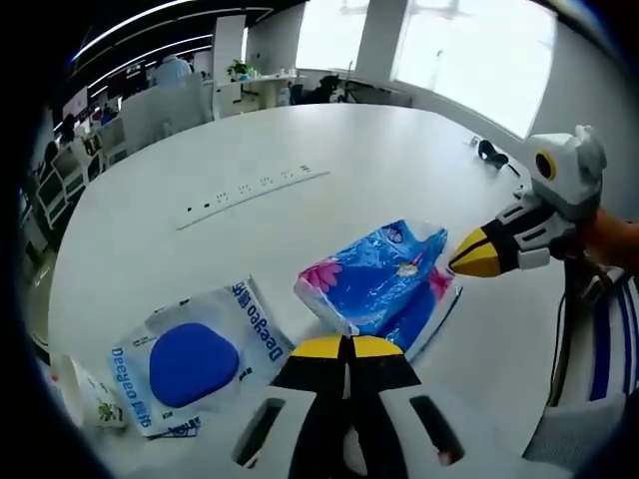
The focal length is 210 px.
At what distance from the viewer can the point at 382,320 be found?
0.13 metres

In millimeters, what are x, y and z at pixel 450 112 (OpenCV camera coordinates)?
(1149, -1381, 1643)

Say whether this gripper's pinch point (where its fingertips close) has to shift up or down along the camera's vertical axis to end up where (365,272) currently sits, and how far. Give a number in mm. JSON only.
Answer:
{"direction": "up", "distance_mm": 30}

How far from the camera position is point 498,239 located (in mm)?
152

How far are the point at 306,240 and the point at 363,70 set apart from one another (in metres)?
2.94

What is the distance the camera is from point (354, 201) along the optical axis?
341 mm

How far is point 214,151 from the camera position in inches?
16.56

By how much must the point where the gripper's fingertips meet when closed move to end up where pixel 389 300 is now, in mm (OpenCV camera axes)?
(38, -12, 18)

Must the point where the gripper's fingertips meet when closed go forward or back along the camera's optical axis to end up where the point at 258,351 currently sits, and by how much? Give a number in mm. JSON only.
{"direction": "forward", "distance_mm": 39}

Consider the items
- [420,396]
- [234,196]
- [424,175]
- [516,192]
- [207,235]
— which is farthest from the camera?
[516,192]

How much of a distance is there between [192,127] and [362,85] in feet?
6.45

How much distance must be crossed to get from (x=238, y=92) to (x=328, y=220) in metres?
5.05

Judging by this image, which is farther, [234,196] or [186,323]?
[234,196]

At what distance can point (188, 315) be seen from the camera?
6.53 inches

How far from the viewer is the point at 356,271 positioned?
0.507 feet

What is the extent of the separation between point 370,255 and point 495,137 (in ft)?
7.21

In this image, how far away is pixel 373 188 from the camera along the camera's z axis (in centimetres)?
37.7

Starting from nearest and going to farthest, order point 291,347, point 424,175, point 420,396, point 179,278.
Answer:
point 420,396, point 291,347, point 179,278, point 424,175

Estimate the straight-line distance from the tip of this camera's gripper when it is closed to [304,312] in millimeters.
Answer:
91

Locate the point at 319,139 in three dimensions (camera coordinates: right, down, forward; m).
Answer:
(-0.055, -0.282, 0.508)

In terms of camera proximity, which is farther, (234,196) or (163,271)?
(234,196)

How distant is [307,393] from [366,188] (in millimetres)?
356

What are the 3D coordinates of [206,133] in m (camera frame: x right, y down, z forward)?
(-0.432, -0.364, 0.511)

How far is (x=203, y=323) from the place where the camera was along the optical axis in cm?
16.7

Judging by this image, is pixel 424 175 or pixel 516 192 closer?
pixel 424 175

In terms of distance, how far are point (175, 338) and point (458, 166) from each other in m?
0.76

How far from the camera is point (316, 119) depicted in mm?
639
